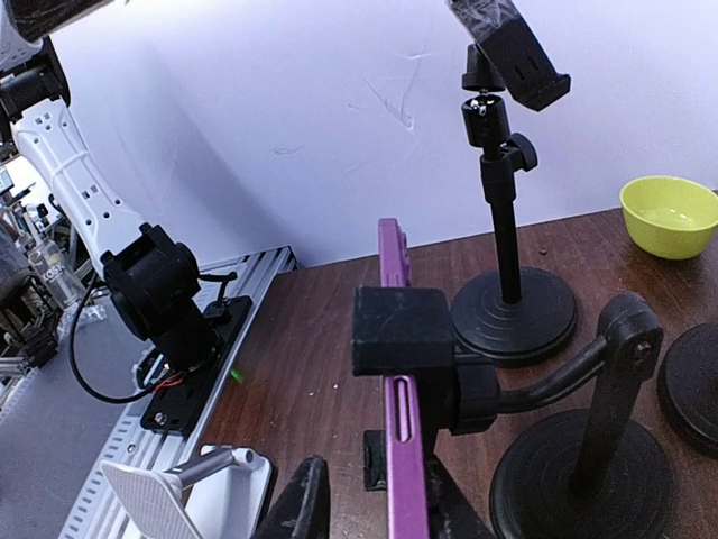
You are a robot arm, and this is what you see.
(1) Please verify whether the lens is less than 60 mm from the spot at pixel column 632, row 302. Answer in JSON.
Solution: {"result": false}
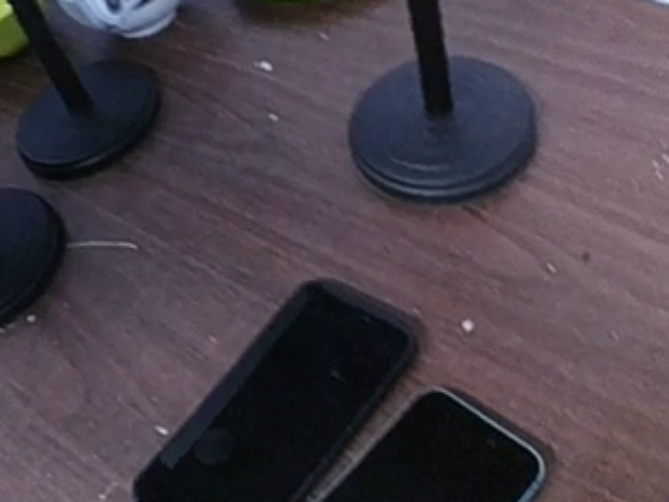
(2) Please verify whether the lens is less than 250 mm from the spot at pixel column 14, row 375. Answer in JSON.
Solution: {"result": false}
